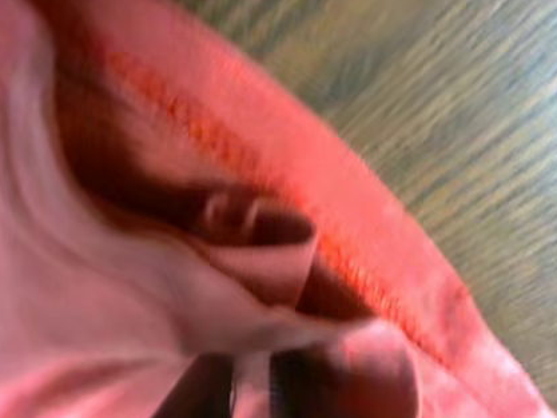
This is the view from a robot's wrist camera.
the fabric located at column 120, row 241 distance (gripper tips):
38mm.
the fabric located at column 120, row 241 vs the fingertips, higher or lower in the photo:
Higher.
